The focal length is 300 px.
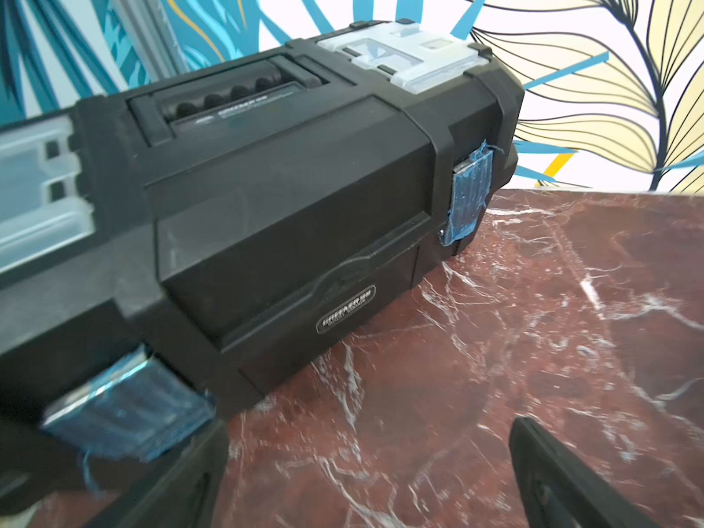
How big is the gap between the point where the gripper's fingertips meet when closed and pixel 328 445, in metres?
0.17

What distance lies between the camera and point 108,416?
149 mm

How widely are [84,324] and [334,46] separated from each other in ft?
0.85

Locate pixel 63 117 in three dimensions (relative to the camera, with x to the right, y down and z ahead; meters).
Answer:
(-0.190, -0.091, 0.206)

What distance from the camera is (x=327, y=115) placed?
19.3 cm

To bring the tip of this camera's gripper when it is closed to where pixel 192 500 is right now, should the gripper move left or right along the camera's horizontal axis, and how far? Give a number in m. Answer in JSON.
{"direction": "left", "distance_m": 0.049}

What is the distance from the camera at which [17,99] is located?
0.26 meters

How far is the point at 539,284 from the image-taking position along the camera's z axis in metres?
0.31

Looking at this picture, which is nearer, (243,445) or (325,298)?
(325,298)

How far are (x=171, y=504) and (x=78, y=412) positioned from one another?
10.1 cm

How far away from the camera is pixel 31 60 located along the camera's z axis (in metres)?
0.27

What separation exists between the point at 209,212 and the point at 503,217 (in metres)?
0.35

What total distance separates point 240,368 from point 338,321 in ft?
0.28

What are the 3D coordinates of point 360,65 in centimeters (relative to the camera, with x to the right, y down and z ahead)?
(0.8, -14.7, 23.3)

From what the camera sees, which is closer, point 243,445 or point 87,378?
point 87,378

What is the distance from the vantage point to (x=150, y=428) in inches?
6.67

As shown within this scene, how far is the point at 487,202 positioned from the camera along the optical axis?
0.27m

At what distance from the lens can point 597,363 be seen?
0.844ft

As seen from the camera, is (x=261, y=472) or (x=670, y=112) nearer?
(x=261, y=472)

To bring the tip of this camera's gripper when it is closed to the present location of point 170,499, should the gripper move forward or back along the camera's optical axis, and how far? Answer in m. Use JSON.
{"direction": "back", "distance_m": 0.021}

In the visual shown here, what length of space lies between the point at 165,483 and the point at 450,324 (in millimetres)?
262

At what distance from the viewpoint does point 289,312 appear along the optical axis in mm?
188

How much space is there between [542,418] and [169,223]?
0.963 ft

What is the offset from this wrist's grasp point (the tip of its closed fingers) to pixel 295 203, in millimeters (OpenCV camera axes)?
(-35, -80, 63)

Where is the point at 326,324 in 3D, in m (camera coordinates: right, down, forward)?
(-0.020, 0.046, 0.240)

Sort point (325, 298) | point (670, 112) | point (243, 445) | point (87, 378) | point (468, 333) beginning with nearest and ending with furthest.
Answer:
1. point (87, 378)
2. point (325, 298)
3. point (243, 445)
4. point (468, 333)
5. point (670, 112)

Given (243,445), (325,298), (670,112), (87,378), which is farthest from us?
(670,112)
